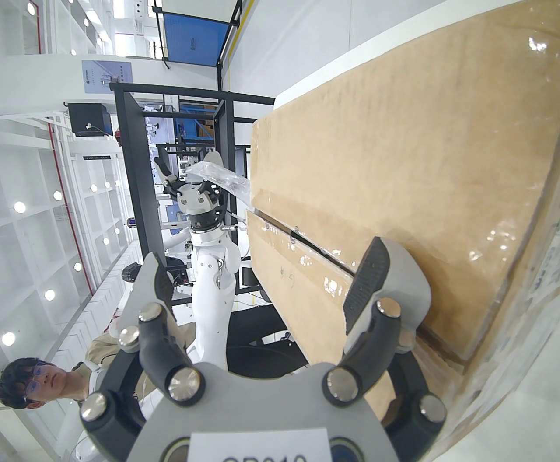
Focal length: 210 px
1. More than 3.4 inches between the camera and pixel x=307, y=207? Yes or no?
Yes.
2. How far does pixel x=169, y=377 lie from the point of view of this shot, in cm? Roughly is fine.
6
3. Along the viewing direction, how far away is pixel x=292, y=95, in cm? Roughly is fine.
51
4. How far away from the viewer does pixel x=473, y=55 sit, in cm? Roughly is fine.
6
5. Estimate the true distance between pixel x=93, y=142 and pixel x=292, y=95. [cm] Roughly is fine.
468
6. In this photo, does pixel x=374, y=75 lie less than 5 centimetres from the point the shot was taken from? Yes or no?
No.
